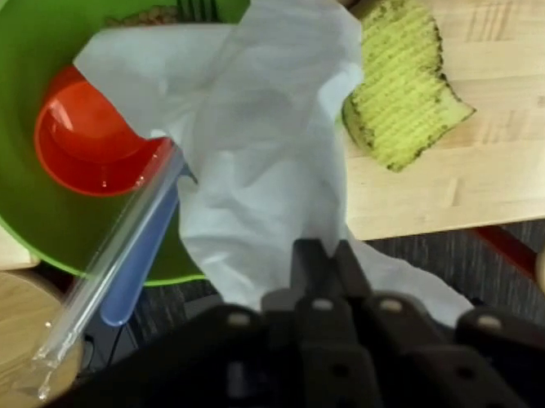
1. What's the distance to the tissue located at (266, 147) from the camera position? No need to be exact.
178 millimeters.
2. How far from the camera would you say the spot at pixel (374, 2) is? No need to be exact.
358 millimeters.
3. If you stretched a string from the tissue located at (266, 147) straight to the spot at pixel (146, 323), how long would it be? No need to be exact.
1616 millimeters.
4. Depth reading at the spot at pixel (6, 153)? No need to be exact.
306 millimeters.
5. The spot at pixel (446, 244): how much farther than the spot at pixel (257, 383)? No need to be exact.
1775 millimeters.
